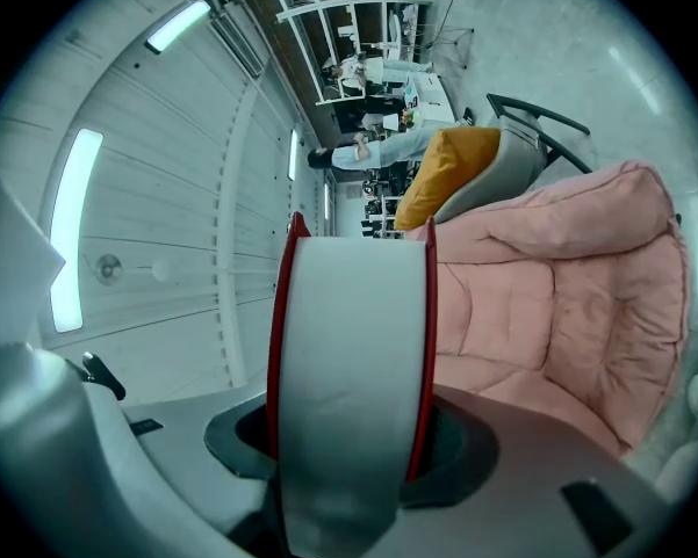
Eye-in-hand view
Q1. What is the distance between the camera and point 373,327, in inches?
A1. 2.7 inches

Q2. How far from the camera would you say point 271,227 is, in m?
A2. 3.182 metres

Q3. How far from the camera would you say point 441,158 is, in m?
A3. 0.330 metres

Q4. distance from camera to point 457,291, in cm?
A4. 56.3 centimetres

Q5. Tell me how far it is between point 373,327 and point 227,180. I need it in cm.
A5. 280.0 centimetres

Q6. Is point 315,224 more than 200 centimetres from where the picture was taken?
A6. yep

